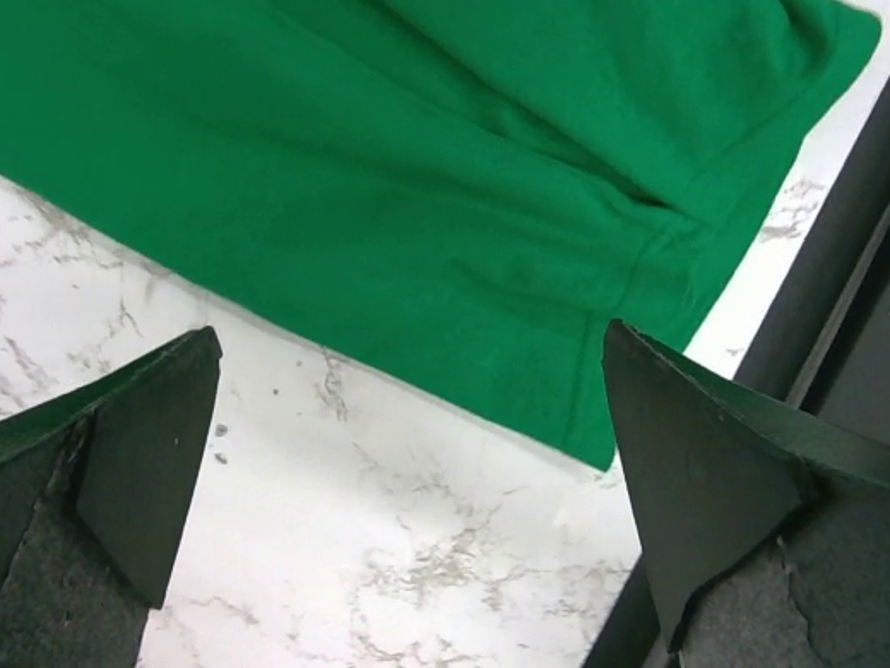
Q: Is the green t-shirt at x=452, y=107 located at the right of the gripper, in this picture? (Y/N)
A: Y
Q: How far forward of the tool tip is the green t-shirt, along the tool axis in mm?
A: It's 124 mm.
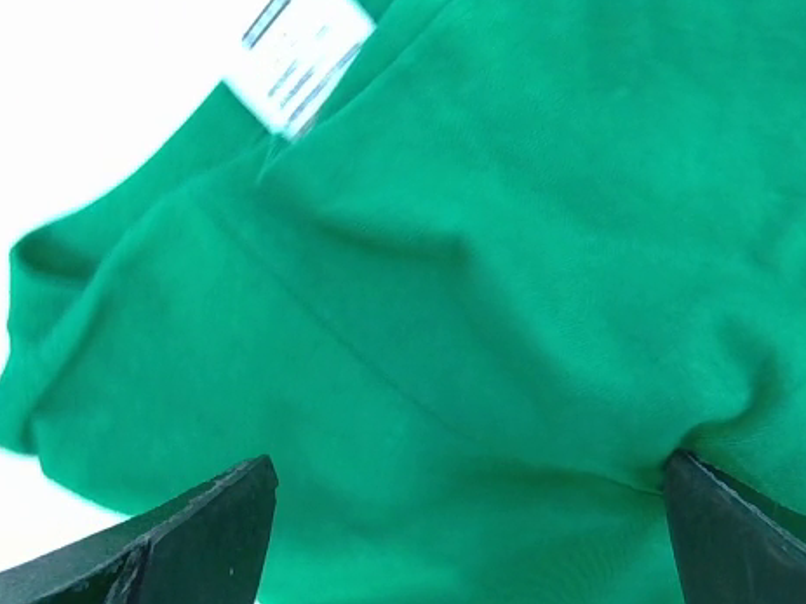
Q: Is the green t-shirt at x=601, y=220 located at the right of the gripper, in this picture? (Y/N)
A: Y
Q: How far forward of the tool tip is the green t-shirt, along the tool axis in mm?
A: It's 23 mm.
